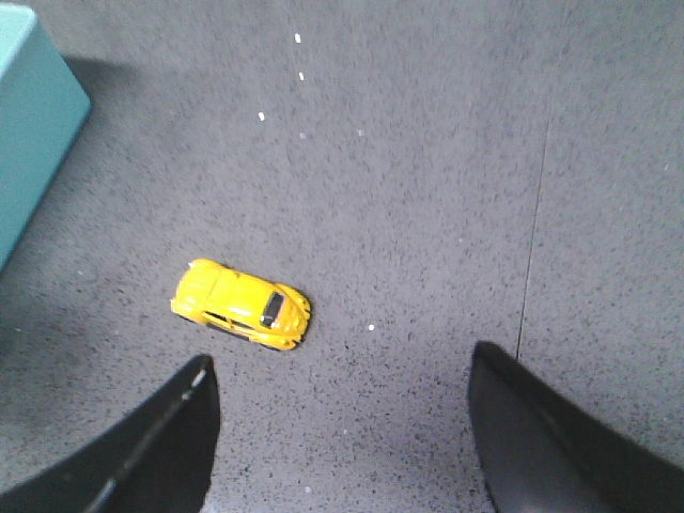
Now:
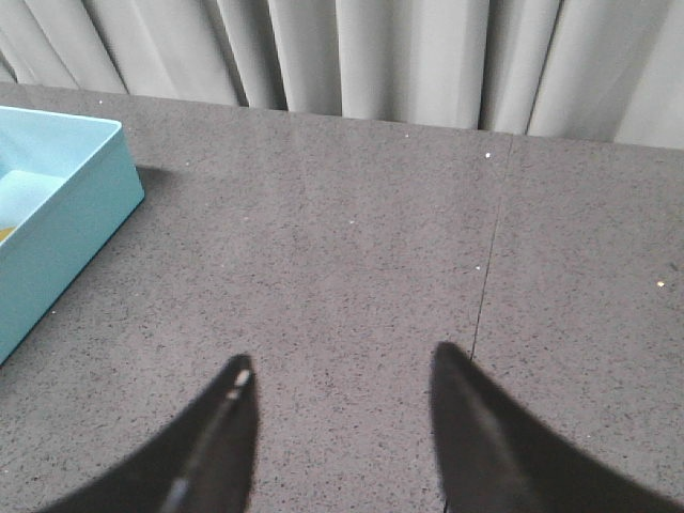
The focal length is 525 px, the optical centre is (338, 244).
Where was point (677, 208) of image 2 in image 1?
out of view
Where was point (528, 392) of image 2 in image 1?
[592, 364]
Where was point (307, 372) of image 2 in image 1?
[322, 345]
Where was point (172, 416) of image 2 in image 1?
hidden
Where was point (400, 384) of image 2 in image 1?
[435, 358]
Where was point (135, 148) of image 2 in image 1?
[67, 29]
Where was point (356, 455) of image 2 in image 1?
[389, 450]
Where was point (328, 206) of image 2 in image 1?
[329, 110]
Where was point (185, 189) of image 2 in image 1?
[141, 91]
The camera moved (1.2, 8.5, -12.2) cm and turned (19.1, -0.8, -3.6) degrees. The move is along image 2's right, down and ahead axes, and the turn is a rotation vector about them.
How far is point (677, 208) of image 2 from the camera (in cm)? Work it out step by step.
In image 1: out of view, so can't triangulate
Depth by eye ~ 55.6 cm
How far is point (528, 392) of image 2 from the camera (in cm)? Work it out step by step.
In image 1: (592, 364)
Lens distortion: small
Corrected for the turn = (592, 364) rotated by (-19.1, 0.8, 3.6) degrees = (626, 594)
Disparity in y = 594 - 392 = 202 px
Pixels from centre = 594 - 244 = 350 px
Depth = (focal length * move down - pixels from centre * move ahead) / disparity = (525 * 8.5 - 350 * (-12.2)) / 202 = (4462.5 - (-4270)) / 202 = 8732.5 / 202 = 43.2 cm
